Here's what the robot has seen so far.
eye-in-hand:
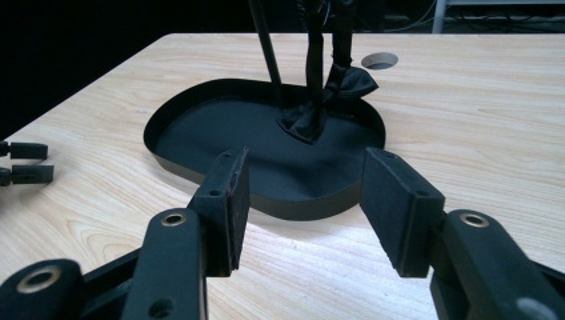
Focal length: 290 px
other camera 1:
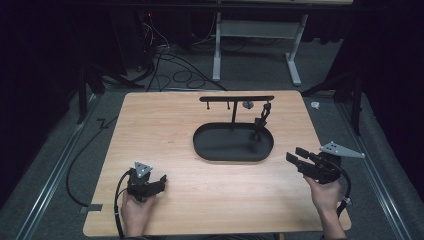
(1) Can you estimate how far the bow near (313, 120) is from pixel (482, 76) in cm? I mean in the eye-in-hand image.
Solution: 23.0 cm
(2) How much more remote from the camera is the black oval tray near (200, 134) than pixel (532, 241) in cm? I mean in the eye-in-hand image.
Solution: 17.6 cm
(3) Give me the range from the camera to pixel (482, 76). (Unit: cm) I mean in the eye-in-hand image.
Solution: 33.2 cm
